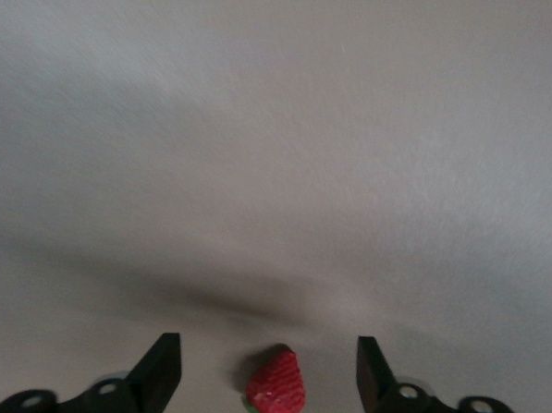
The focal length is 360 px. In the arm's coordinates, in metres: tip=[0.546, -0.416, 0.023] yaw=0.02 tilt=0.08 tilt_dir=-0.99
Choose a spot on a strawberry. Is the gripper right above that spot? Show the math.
Strawberry: pixel (275, 390)
Spot straight below the gripper: (269, 335)
Error right in the picture ≈ 0.001 m
Error up in the picture ≈ -0.025 m
Picture right, in the arm's axes = (cos(yaw), sin(yaw)) = (cos(0.02), sin(0.02)) = (1.000, 0.020)
Picture up, in the arm's axes = (-sin(yaw), cos(yaw)) = (-0.020, 1.000)
Move = error right × picture right + error up × picture up = 0.001 × (1.000, 0.020) + (-0.025) × (-0.020, 1.000) = (0.002, -0.025) m
Target = tip + move = (0.546, -0.416) + (0.002, -0.025) = (0.548, -0.441) m
Length of the move = √(0.002² + (-0.025)²) = 0.025 m
Lined up (within 0.02 m)? 0.025 ≥ 0.02, so no
